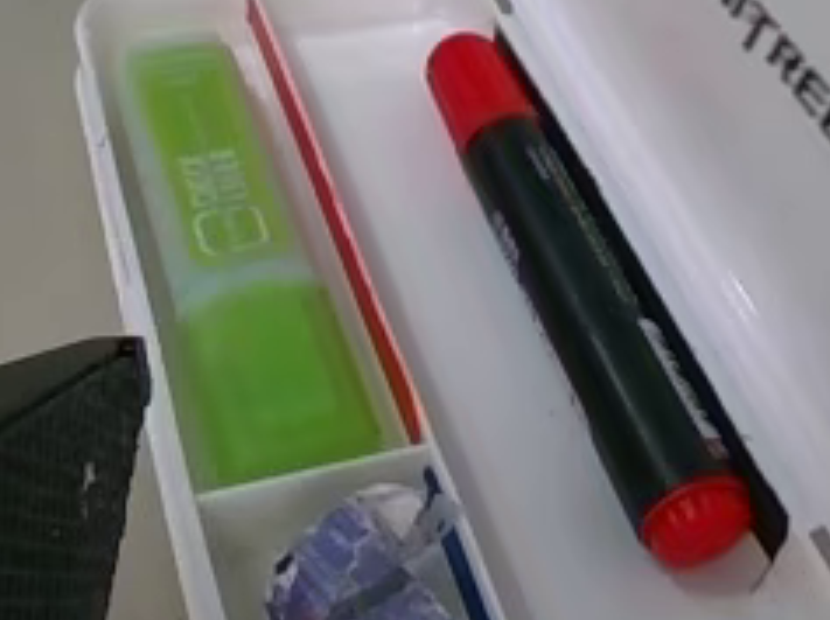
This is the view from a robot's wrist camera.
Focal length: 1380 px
open gripper how much for the red marker at pixel <660, 450>? In centimetres, please.
1.7 cm

How long would a straight line from the red marker at pixel <660, 450> to the green marker at pixel <264, 373> be? In centimetres, please.
6.6 cm

What's the camera depth reading for the green marker at pixel <264, 373>? In centimetres, please.
22.8 cm

Looking at this photo, what's the depth of the red marker at pixel <660, 450>? In centimetres, please.
21.6 cm

